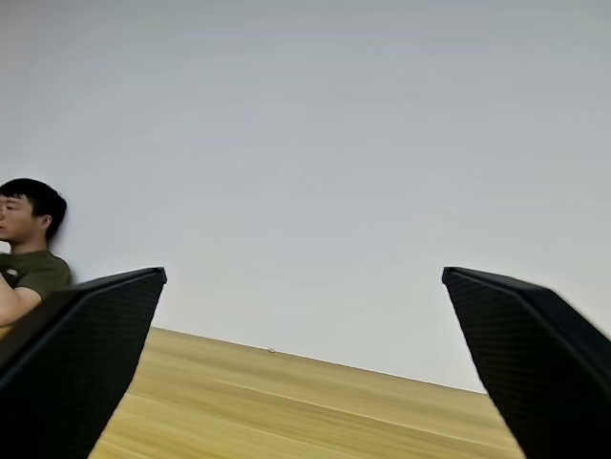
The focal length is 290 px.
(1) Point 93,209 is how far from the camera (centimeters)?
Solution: 95.3
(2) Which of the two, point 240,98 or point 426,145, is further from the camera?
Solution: point 240,98
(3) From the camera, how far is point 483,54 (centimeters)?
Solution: 65.6
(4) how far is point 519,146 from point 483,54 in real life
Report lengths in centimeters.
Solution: 22.9
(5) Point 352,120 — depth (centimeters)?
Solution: 73.3
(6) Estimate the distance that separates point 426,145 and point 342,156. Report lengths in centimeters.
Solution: 19.9
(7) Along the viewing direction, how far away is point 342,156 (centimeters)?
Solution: 73.9
